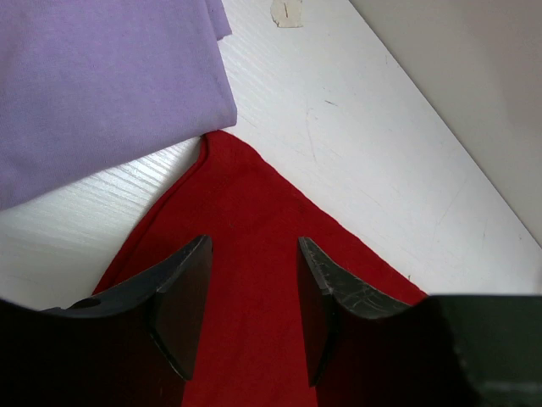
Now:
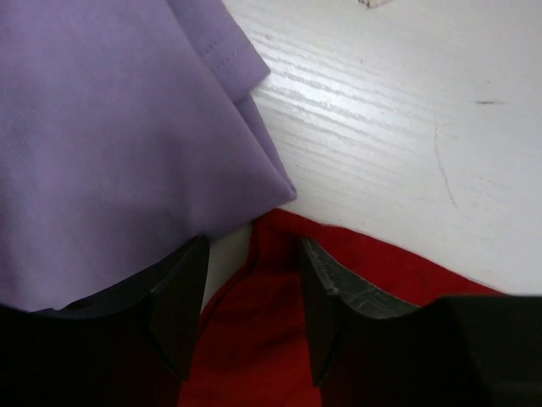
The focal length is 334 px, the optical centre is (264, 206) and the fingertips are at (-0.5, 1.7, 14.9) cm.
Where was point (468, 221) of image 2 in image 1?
[322, 173]
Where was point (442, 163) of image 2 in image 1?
[309, 132]
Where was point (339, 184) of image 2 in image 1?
[254, 130]
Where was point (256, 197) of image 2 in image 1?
[217, 111]
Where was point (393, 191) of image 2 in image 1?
[283, 143]
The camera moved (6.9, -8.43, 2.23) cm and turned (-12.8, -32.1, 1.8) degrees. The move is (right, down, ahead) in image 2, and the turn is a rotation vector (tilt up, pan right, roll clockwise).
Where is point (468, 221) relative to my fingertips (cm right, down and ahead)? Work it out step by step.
Match in image 1: (322, 173)
Lens distortion: small
Corrected for the turn = (322, 173) rotated by (12.8, 32.1, -1.8) degrees = (575, 61)
Shift in y = 61 - 221 = -160 px
Pixels from centre = 61 - 206 = -145 px
Depth = (focal length * move down - pixels from centre * move ahead) / shift = (334 * (-8.43) - (-145) * 2.23) / (-160) = (-2815.62 - (-323.35)) / (-160) = -2492.27 / (-160) = 15.6 cm
Right of the camera ~ 9.7 cm
Down from the camera ~ 0.7 cm
From the fingertips = (right, down, depth) - fingertips = (9.7, 0.7, 15.6) - (-0.5, 1.7, 14.9) = (10.2, -1.0, 0.7) cm
Between the fingers? no
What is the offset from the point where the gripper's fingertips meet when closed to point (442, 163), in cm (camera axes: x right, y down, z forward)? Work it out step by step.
Match in image 1: (309, 132)
Lens distortion: small
Corrected for the turn = (309, 132) rotated by (12.8, 32.1, -1.8) degrees = (556, 3)
Shift in y = 3 - 163 = -160 px
Pixels from centre = 3 - 206 = -203 px
Depth = (focal length * move down - pixels from centre * move ahead) / shift = (334 * (-8.43) - (-203) * 2.23) / (-160) = (-2815.62 - (-452.69)) / (-160) = -2362.93 / (-160) = 14.8 cm
Right of the camera = (x - centre x) * depth / focal length = (442 - 264) * 14.8 / 334 = 7.9 cm
Down from the camera = (y - centre y) * depth / focal length = (163 - 206) * 14.8 / 334 = -1.9 cm
From the fingertips = (right, down, depth) - fingertips = (7.9, -1.9, 14.8) - (-0.5, 1.7, 14.9) = (8.4, -3.6, -0.1) cm
Between the fingers? no
